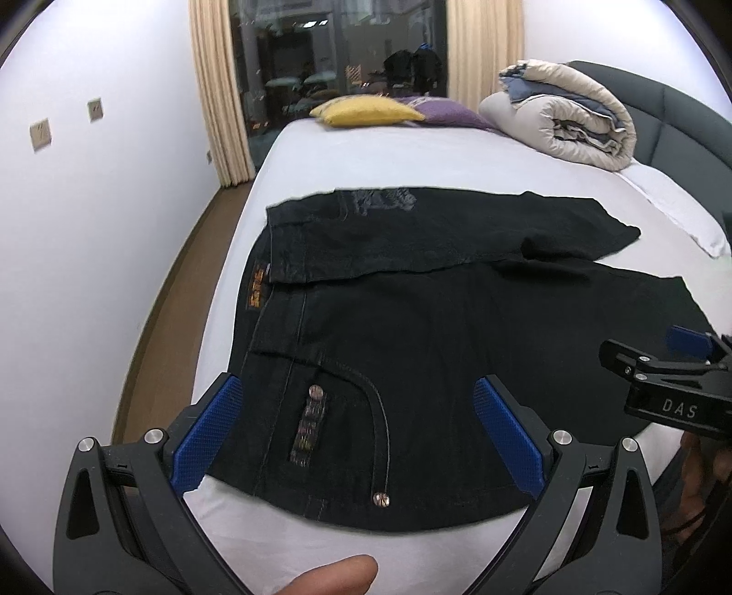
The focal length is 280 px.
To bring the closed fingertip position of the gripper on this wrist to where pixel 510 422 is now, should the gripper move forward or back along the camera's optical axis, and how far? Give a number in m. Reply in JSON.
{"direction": "back", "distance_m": 0.053}

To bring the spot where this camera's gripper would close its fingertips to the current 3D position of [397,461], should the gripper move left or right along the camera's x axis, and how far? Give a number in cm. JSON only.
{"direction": "right", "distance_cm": 2.9}

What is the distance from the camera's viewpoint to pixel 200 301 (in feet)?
4.07

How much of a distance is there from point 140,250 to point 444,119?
149.2cm

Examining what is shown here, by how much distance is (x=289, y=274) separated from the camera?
30.3cm

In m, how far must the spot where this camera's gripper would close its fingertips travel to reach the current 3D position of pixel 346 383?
0.10

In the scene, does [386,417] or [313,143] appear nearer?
[386,417]

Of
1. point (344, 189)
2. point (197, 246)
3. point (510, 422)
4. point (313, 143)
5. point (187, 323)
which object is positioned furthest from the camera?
point (197, 246)

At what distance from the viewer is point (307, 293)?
0.955 feet

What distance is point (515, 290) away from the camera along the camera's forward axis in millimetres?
278

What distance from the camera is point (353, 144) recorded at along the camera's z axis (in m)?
0.70

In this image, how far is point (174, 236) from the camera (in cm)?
135.3

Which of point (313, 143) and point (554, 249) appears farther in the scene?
point (313, 143)

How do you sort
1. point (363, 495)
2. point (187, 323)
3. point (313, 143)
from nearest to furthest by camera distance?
point (363, 495) → point (313, 143) → point (187, 323)

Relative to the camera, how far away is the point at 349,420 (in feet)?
0.66

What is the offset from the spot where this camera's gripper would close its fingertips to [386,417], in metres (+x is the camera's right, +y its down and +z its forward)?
(0.022, 0.054, 0.068)

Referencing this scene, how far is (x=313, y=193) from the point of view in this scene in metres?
0.44

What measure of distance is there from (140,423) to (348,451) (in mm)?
1104

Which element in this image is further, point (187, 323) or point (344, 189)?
point (187, 323)

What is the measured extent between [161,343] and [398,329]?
125.2cm

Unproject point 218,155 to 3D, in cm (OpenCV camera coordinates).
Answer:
(-111.7, -115.6, 186.6)

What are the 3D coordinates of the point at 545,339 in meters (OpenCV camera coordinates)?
(0.185, 0.040, 0.232)

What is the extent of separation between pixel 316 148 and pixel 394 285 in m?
0.57

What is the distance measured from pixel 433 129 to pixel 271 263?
37.60 inches

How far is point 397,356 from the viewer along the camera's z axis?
236mm

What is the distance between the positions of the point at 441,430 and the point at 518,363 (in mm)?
97

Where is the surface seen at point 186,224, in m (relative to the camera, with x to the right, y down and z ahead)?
(-1.068, -0.465, 1.492)
